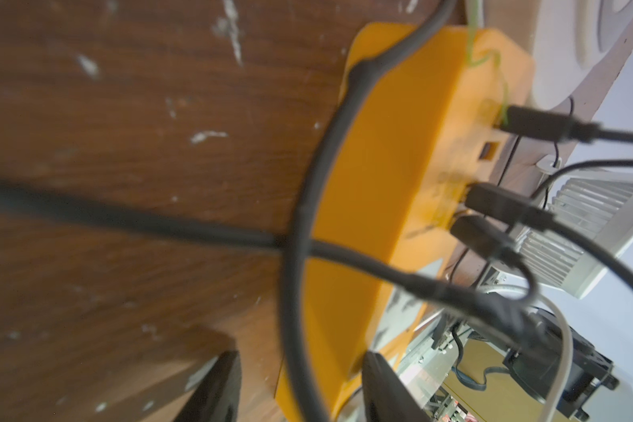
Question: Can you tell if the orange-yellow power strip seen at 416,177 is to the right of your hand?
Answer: Yes

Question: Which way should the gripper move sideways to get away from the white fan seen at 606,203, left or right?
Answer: Left

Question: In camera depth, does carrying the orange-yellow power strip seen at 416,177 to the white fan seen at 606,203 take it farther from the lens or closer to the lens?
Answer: Farther

